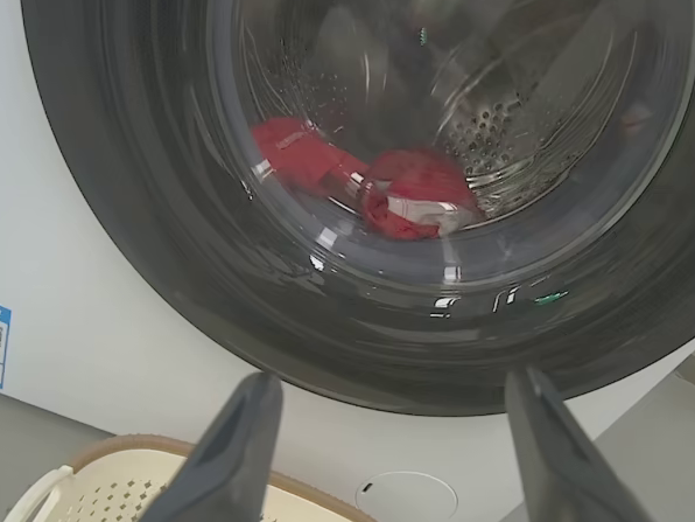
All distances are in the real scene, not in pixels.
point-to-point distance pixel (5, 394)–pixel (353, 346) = 368 millimetres
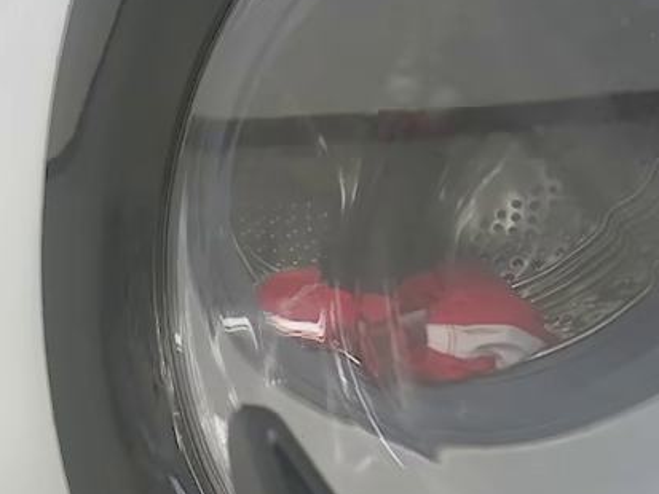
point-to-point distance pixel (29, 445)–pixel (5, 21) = 291 millimetres
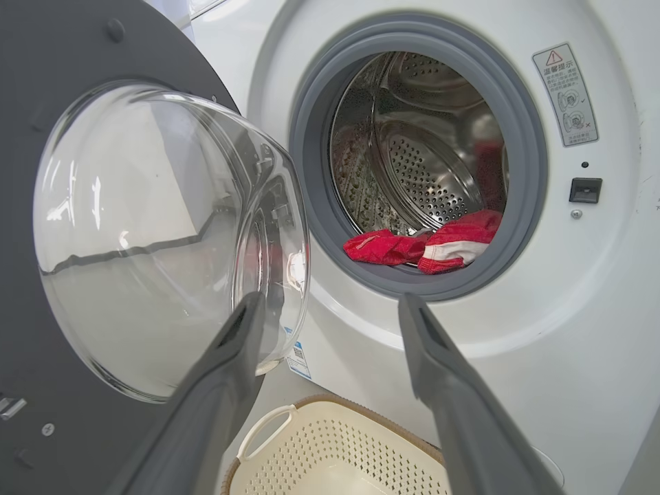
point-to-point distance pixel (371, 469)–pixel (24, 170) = 561 millimetres
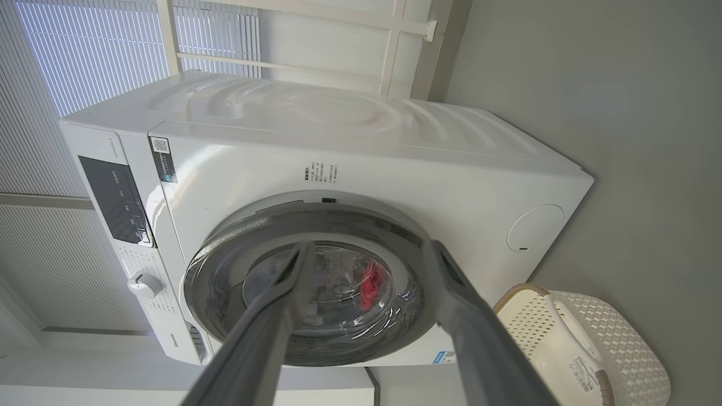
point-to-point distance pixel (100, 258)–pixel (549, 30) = 2145 millimetres
